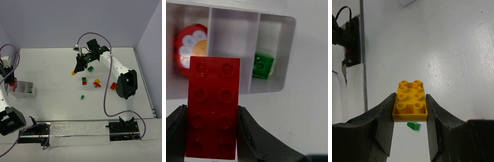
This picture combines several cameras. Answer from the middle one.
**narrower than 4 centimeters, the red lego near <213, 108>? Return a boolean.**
true

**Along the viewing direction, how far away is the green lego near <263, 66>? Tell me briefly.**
Close to 32.4 centimeters.

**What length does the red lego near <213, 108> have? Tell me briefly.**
Approximately 6.2 centimeters.

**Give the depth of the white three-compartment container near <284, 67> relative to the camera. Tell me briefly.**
About 29.2 centimeters from the camera.

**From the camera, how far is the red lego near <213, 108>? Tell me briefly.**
13.8 centimeters from the camera.

